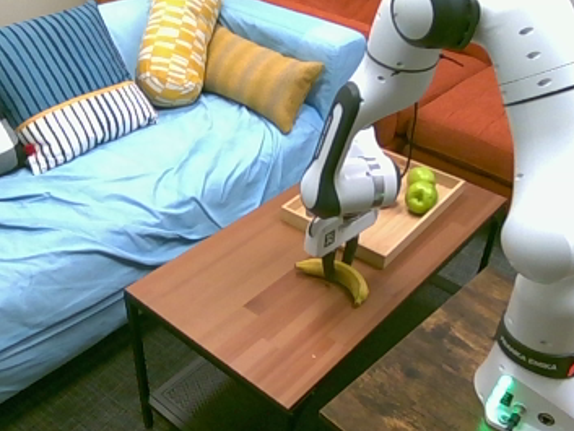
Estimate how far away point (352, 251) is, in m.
1.365
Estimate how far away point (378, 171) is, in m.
1.127
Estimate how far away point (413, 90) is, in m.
0.987
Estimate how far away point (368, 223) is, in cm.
135.0
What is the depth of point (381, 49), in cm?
96.9
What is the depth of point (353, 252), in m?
1.368
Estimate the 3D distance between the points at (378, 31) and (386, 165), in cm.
25.6
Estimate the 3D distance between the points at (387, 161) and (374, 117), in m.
0.151
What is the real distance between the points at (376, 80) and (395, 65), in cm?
3.7
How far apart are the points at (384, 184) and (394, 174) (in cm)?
2.7
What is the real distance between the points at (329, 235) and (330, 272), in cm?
10.6
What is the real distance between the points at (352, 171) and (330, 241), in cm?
20.2
